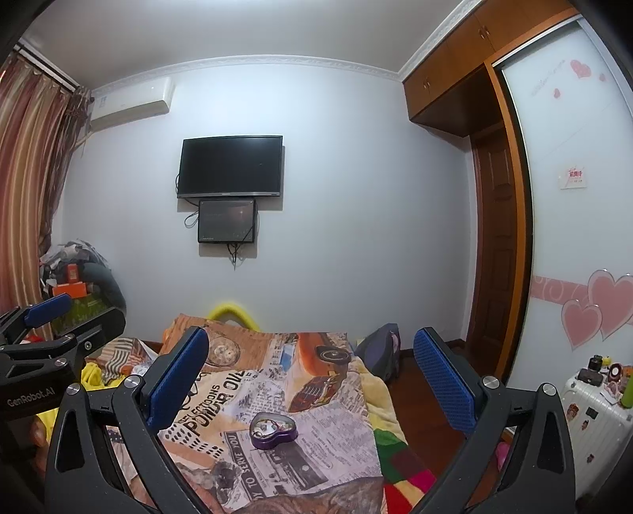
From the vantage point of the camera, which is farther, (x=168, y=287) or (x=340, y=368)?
(x=168, y=287)

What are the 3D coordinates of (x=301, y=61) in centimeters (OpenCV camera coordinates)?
(-6.3, -167.3, 154.0)

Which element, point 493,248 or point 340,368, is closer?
point 340,368

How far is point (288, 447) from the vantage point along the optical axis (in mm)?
387

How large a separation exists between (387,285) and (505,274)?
3.283ft

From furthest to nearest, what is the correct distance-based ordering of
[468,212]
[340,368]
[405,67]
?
1. [468,212]
2. [405,67]
3. [340,368]

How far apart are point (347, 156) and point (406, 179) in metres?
0.507

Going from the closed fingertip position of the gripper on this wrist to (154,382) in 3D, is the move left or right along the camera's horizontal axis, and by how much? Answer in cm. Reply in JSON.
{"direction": "left", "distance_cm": 6.0}

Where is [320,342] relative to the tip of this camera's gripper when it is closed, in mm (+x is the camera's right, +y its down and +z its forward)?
(46, 300, 844)

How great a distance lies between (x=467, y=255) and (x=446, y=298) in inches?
17.66

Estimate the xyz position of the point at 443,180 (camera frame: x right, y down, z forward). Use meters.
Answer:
(1.153, -0.695, 1.795)

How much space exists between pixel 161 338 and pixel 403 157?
7.774 feet

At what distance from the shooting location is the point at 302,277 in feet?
5.523

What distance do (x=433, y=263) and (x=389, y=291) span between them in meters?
0.468

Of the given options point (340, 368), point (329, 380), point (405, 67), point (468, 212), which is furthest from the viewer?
point (468, 212)

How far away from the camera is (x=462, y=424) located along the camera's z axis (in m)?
0.066

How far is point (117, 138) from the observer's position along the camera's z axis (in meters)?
1.375

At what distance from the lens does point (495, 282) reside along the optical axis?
1565 mm

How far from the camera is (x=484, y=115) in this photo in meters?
1.272

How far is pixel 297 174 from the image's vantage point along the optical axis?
162.7 centimetres

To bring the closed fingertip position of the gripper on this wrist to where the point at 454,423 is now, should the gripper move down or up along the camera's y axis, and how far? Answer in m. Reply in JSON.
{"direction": "down", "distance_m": 0.031}

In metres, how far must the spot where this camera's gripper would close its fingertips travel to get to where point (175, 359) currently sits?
0.072

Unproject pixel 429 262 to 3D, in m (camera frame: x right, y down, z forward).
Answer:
(0.981, 0.008, 1.827)

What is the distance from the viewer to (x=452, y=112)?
1.384 meters

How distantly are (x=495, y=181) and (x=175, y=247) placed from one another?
8.346ft

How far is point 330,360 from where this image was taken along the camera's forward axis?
861mm

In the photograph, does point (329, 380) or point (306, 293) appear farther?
point (306, 293)
